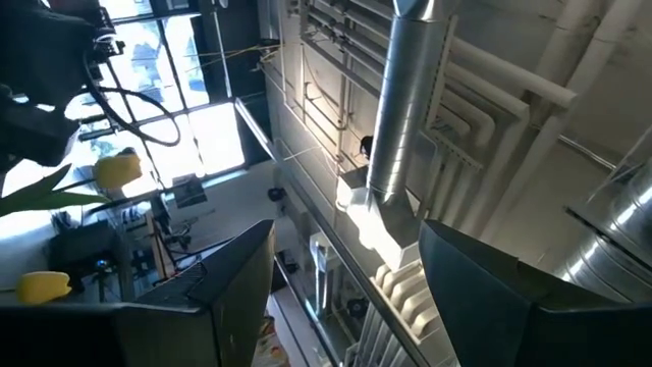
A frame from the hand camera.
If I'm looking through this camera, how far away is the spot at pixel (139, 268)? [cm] 327.0 cm
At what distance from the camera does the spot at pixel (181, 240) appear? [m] 3.860 m
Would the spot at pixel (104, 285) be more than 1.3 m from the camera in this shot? yes
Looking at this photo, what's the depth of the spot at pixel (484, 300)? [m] 0.073 m
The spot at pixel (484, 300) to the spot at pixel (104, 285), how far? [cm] 381.2 cm
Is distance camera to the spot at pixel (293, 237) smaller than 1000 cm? yes
